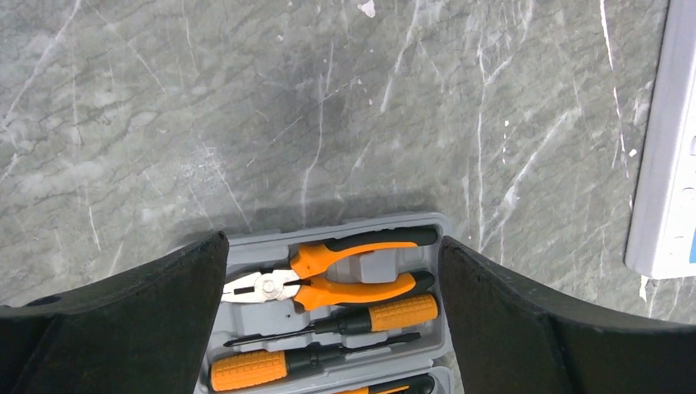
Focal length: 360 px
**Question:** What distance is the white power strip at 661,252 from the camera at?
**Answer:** Roughly 30 centimeters.

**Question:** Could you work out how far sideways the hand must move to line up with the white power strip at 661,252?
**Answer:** From here, 27 centimeters to the right.

